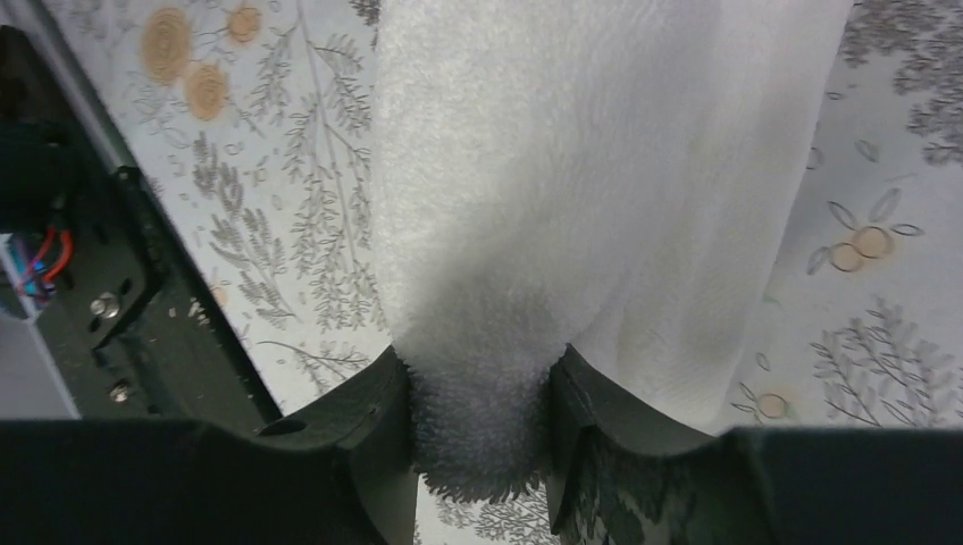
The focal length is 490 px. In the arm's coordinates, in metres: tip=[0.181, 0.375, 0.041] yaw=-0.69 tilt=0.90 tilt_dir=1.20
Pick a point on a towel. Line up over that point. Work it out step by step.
Towel: pixel (593, 124)
Spot straight below the gripper: (525, 319)
Offset right in the picture ≈ 0.040 m
Offset up in the picture ≈ 0.049 m
Picture right, in the arm's axes = (cos(yaw), sin(yaw)) = (cos(-0.69), sin(-0.69)) = (0.771, -0.637)
Picture up, in the arm's axes = (-sin(yaw), cos(yaw)) = (0.637, 0.771)
Move = offset right × picture right + offset up × picture up = 0.040 × (0.771, -0.637) + 0.049 × (0.637, 0.771) = (0.062, 0.012) m
Goal = tip + move = (0.181, 0.375) + (0.062, 0.012) = (0.243, 0.387) m
Length of the move = √(0.062² + 0.012²) = 0.063 m
Already lined up (within 0.02 m)? 0.063 ≥ 0.02, so no
